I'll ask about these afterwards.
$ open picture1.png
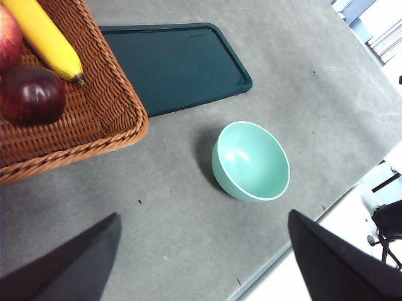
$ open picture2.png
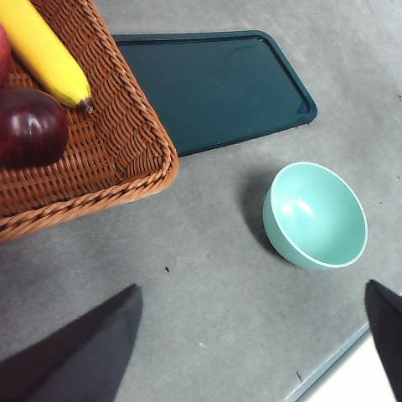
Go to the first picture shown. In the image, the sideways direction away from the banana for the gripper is right.
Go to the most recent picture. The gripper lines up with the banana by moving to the left.
